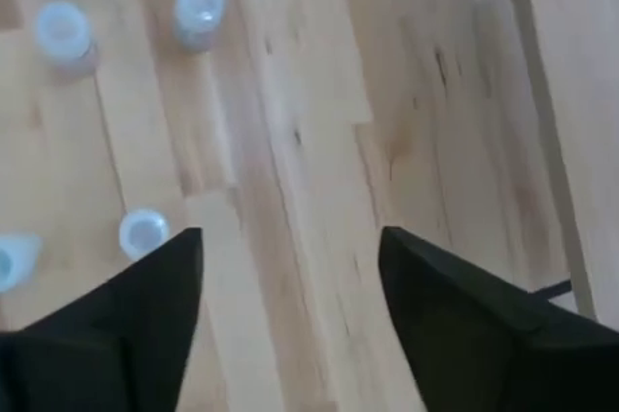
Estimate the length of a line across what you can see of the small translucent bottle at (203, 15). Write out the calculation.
True size ~ 3.0 cm
Endpoints: (176, 7), (219, 21)
Apparent size = sqrt((219 - 176)**2 + (21 - 7)**2) = 45 px
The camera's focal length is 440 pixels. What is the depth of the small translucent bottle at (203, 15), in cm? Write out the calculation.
Distance = focal length * true size / apparent size = 440 * 3.0 / 45 = 29.3 cm
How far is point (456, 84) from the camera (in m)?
0.411
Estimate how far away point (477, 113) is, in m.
0.416
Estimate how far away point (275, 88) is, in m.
0.365
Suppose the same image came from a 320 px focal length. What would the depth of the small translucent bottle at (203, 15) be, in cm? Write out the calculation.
Distance = focal length * true size / apparent size = 320 * 3.0 / 45 = 21.3 cm
